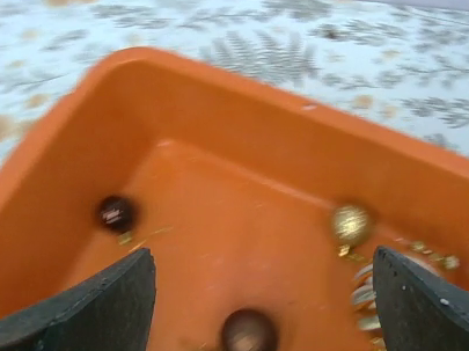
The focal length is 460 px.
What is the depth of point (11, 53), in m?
0.549
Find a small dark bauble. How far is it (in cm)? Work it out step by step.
Location: (250, 339)
Opposite edges: (221, 338), (277, 338)
Size in the image = 277 - 221 = 56 px
Actual size ≈ 4.3 cm
Distance from the camera = focal length × actual size / size in the image = 460 × 4.3 / 56 = 35.3 cm
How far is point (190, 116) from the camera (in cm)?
41.9
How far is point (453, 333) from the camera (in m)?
0.086
